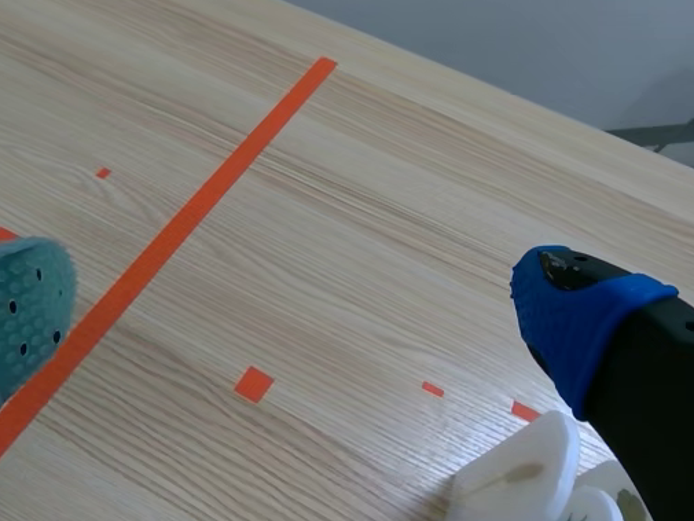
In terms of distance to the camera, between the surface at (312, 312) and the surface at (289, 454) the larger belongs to the surface at (312, 312).
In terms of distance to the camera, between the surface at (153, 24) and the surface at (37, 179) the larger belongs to the surface at (153, 24).
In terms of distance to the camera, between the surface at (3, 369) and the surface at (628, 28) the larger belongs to the surface at (628, 28).
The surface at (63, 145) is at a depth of 44.1 cm.
